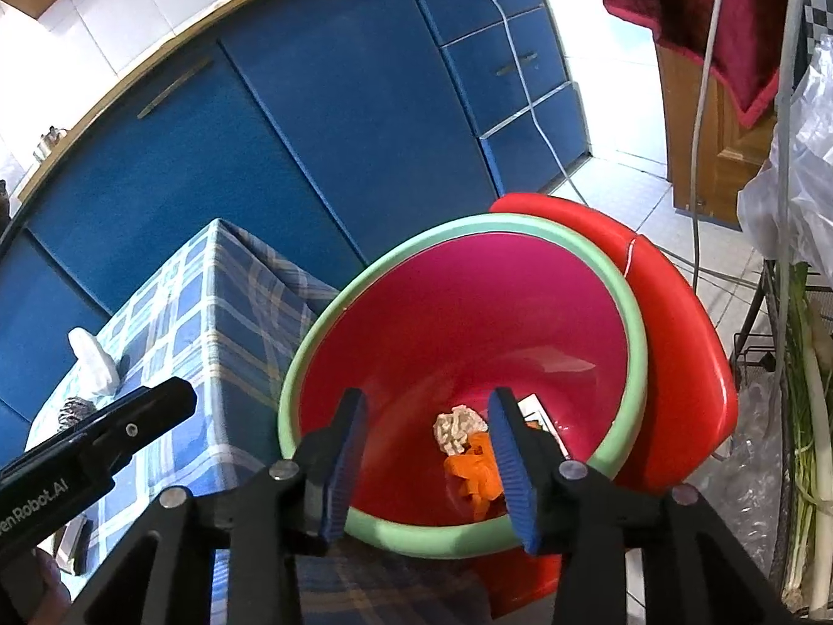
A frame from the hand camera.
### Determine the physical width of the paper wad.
6 centimeters

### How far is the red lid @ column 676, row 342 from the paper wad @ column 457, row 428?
28 centimeters

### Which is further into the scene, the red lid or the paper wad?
the paper wad

